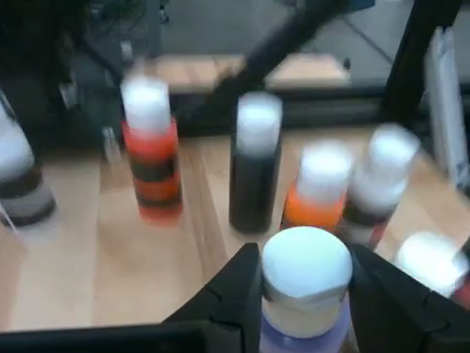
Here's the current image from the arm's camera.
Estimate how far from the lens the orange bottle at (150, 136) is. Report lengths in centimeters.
Approximately 21.5 centimeters.

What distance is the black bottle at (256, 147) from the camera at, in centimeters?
Approximately 21.3 centimeters.

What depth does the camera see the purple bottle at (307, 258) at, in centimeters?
Approximately 10.0 centimeters.

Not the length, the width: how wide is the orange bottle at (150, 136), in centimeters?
Approximately 3.1 centimeters.

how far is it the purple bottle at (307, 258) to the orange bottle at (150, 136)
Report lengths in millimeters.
Approximately 156 millimeters.

